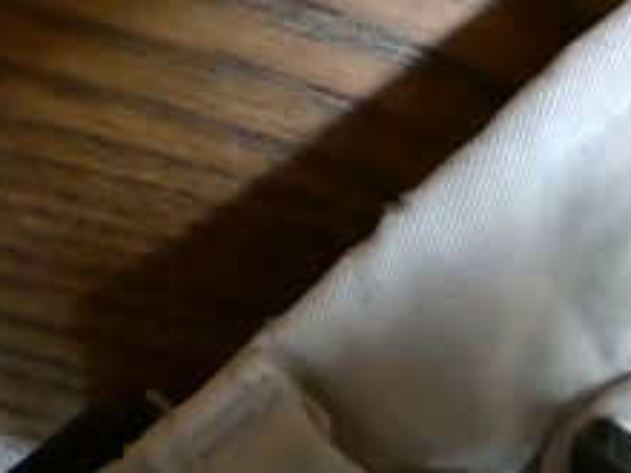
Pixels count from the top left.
Query: what is distance of the waistband at pixel (293,468) to the camera
Result: 8.9 centimeters.
Query: Tell me how far into the scene point (305,156) sits, measured from the camera.
Result: 8.9 centimeters.
Query: So how far away from us is point (351,173) in this picture?
Result: 9.0 centimeters.
Query: How far off is point (434,44) from whoever took this picture?
Result: 8.5 centimeters.
Query: Compute the depth of point (44,167) in camera coordinates.
Result: 8.8 centimeters.
Query: Point (55,213) is less than 6 centimeters from camera, true? (yes/no)
Result: No.
Query: What's the camera's distance to point (380,419)?
Result: 9.3 centimeters.
